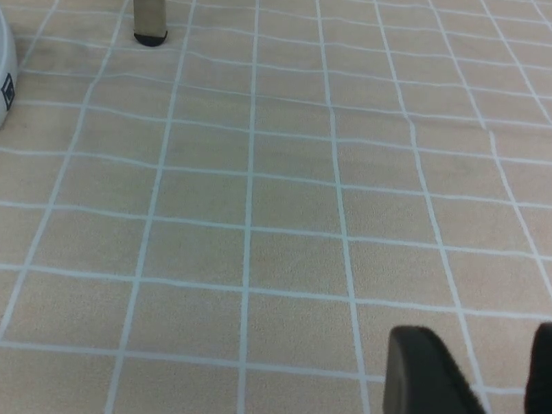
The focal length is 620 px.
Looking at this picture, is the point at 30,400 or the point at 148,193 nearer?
the point at 30,400

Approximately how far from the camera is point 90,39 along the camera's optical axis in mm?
445

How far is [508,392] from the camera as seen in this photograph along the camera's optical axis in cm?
25.7

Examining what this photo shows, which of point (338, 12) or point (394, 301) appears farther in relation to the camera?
point (338, 12)

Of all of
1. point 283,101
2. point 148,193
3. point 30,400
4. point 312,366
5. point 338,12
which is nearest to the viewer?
point 30,400

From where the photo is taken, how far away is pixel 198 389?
0.240 meters

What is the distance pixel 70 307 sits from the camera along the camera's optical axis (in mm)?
263

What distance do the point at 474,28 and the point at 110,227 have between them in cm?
35.6

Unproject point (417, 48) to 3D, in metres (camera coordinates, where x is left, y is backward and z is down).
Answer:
(-0.105, -0.482, -0.119)

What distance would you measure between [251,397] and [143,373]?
0.143ft

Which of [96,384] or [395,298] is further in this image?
[395,298]

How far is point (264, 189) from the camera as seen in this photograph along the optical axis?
13.25 inches

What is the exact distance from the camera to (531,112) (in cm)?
42.9

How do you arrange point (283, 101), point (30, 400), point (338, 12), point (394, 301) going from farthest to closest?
point (338, 12)
point (283, 101)
point (394, 301)
point (30, 400)

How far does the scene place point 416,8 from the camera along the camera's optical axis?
537 mm

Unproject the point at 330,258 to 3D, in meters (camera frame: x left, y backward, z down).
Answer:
(-0.026, -0.302, 0.025)

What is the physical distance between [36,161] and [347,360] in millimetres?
198

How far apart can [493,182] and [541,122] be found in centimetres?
8.5

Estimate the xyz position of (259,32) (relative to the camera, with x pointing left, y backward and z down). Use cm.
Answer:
(1.3, -47.8, -13.2)

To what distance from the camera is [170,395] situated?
23.6 centimetres

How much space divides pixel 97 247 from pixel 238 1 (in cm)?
29.7

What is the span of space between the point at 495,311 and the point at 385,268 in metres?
0.052

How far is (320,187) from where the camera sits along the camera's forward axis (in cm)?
34.3
